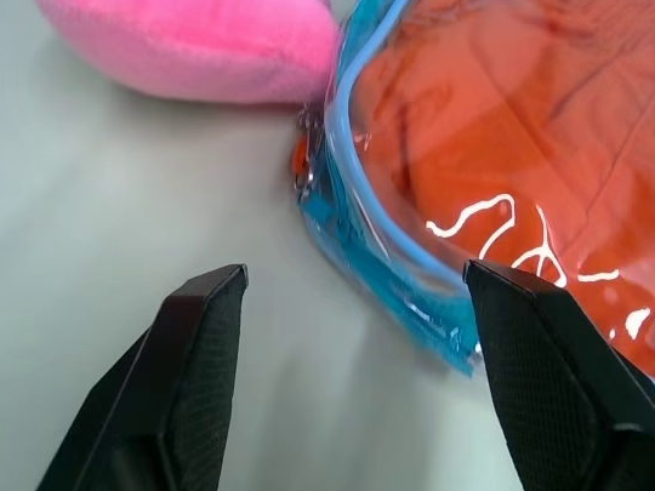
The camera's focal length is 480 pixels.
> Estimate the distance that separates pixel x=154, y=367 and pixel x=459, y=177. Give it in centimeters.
They're about 8.9 cm apart.
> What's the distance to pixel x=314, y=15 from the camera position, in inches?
Pixel x=314, y=15 sits about 5.5 in away.
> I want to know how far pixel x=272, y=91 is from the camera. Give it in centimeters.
15.5 cm from the camera.
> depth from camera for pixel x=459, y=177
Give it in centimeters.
Its depth is about 12.4 cm.
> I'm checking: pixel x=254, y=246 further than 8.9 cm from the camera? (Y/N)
Y
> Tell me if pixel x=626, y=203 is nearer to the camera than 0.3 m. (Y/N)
Y
